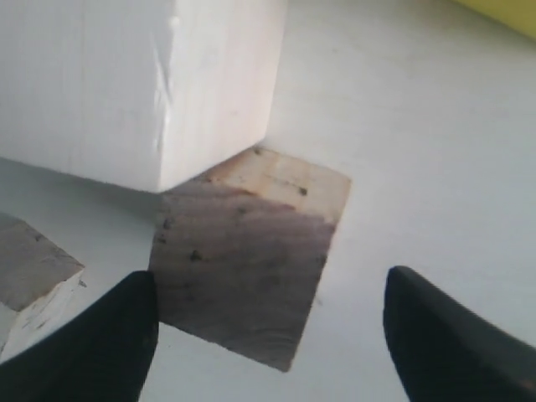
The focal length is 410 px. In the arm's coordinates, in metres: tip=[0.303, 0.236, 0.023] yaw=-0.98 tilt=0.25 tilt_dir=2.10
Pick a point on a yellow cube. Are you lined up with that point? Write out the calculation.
Yellow cube: at (512, 17)
Spot straight below the gripper: (271, 300)
Offset right in the picture: about 0.057 m
Offset up in the picture: about 0.078 m
Picture right, in the arm's axes = (cos(yaw), sin(yaw)) = (cos(-0.98), sin(-0.98)) = (0.557, -0.830)
Picture up, in the arm's axes = (-sin(yaw), cos(yaw)) = (0.830, 0.557)
Move = offset right * picture right + offset up * picture up = 0.057 * (0.557, -0.830) + 0.078 * (0.830, 0.557) = (0.096, -0.004) m
Goal = tip + move = (0.303, 0.236) + (0.096, -0.004) = (0.399, 0.232) m
Distance to move = sqrt(0.096^2 + (-0.004)^2) = 0.096 m
Lined up (within 0.02 m)? 0.096 >= 0.02, so no
